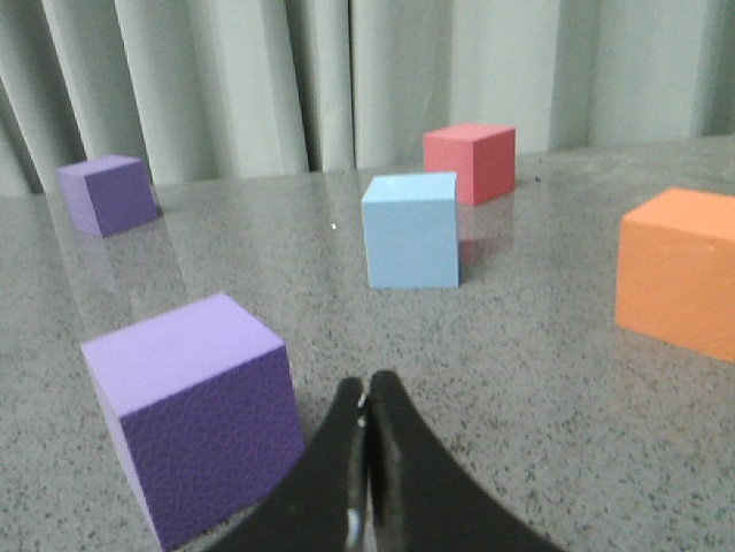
The side-to-side move that centers the gripper on the orange cube at (x=678, y=240) is 14.5 cm to the right.
Along where the gripper points, the separation between its tips and the purple cube at (x=192, y=380) is 7.0 cm.
The depth of the orange cube at (x=678, y=240) is 27.0 cm.
